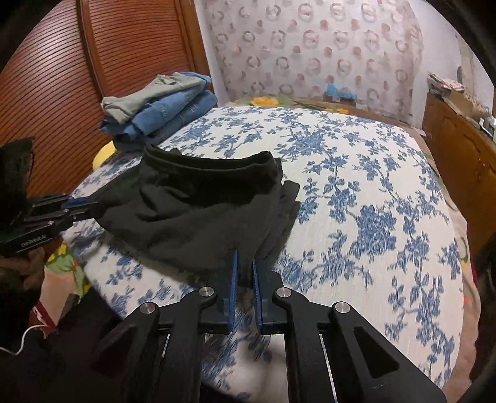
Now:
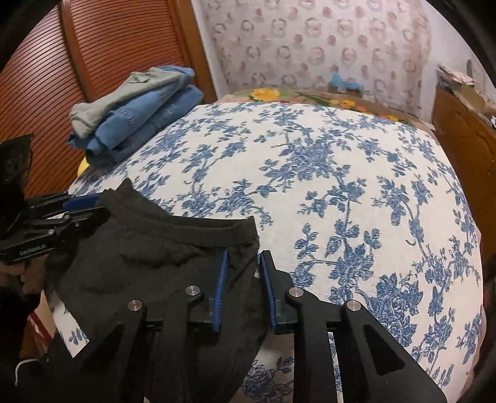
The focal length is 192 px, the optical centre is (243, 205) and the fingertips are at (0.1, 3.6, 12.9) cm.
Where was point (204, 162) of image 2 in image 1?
[231, 145]
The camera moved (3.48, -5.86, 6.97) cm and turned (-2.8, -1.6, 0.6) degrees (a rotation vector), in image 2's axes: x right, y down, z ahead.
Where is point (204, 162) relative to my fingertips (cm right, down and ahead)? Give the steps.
Same point in image 1: (231, 145)
Lens distortion: small
With the camera's turn undone = (231, 145) rotated by (2.8, 1.6, -0.6) degrees = (236, 135)
Shift in x = 236 − 204 = 32 px
Pixels from centre = 236 − 243 = -7 px
Depth = (focal length × move right − pixels from centre × move ahead) / shift = (192 × 3.48 − (-7) × 6.97) / 32 = (668.16 − (-48.79)) / 32 = 716.95 / 32 = 22.4 cm
Right of the camera ≈ -4.6 cm
Down from the camera ≈ -5.2 cm
Offset = (right, down, depth) − fingertips = (-4.6, -5.2, 22.4) − (0.1, 3.6, 12.9) = (-4.7, -8.8, 9.5) cm
Between the fingers? no
